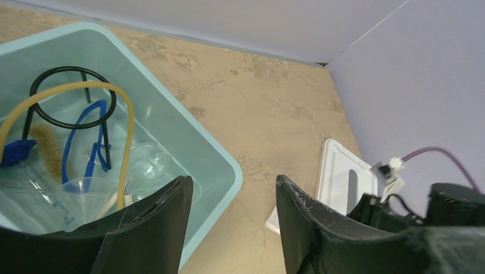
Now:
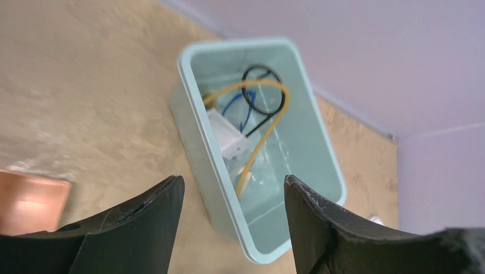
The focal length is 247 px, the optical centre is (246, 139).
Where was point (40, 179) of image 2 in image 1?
out of view
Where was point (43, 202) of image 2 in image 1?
out of view
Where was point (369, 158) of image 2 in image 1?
[304, 89]
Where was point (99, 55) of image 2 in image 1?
out of view
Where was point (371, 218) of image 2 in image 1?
[326, 141]
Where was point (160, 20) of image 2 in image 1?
[11, 22]
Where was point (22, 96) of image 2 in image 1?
out of view
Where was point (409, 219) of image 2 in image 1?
[362, 129]
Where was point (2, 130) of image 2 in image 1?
out of view
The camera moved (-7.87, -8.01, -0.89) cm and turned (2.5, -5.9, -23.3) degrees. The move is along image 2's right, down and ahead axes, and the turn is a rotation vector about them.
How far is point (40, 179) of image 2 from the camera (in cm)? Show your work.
In image 1: out of view, so can't triangulate
Estimated depth: about 30.2 cm
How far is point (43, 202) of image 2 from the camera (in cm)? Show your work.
In image 1: out of view, so can't triangulate
Estimated depth: about 30.5 cm
